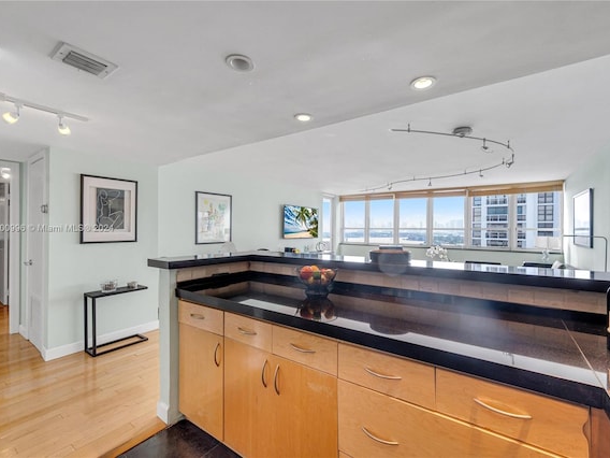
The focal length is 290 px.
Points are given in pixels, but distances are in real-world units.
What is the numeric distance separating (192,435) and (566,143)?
4.70 meters

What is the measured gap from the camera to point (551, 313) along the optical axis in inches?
47.4

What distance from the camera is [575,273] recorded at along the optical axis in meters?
1.26

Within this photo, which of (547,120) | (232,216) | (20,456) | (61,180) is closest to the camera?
(20,456)

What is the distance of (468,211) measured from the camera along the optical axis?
278 inches

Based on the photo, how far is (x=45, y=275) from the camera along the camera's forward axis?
128 inches

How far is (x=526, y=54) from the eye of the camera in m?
1.33

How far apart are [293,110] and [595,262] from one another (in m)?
4.25

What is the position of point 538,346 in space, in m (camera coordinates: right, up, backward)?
(0.83, -0.42, -0.99)

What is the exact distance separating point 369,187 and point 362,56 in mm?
5781

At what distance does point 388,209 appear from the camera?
824 cm

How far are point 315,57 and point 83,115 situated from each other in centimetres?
193

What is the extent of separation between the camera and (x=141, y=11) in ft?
3.80

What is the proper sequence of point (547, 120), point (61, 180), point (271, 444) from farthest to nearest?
1. point (61, 180)
2. point (547, 120)
3. point (271, 444)

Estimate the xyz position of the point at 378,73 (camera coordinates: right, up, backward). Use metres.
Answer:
(0.40, 0.85, -1.56)

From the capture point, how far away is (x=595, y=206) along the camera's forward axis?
11.6ft

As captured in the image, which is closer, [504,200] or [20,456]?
[20,456]

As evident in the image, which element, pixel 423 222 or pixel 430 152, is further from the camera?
pixel 423 222

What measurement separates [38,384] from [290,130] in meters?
3.18

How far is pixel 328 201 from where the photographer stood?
852cm

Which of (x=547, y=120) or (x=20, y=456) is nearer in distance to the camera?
(x=20, y=456)

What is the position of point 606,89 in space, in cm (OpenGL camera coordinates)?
(221, 102, -200)

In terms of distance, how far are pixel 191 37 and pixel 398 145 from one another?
2774 millimetres
